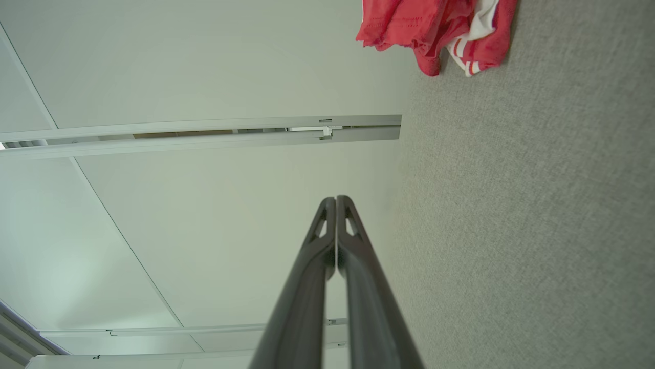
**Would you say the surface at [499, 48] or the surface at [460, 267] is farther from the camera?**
the surface at [460, 267]

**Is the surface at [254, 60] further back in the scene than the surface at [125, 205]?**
no

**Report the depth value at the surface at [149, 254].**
1.008 m

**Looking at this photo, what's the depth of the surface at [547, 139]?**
0.143 m

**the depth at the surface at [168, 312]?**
1.228 m

